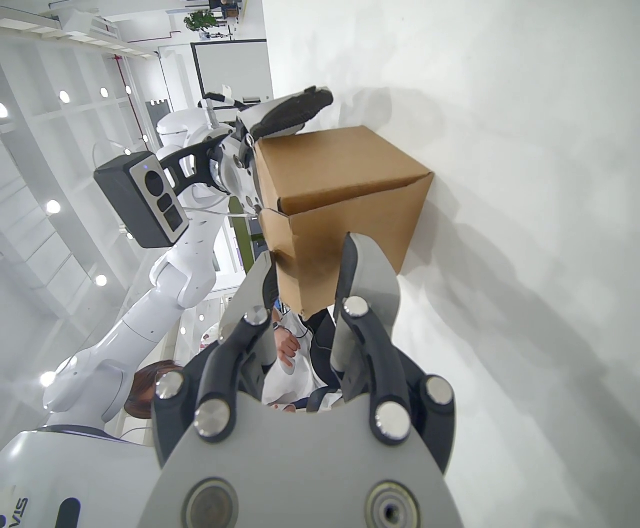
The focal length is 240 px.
1. how far away is pixel x=436, y=126 from the camera in this shot
4.3 inches
2. distance from camera to pixel x=169, y=69?
190.5 inches
3. distance camera the carton @ x=339, y=170
4.8 inches
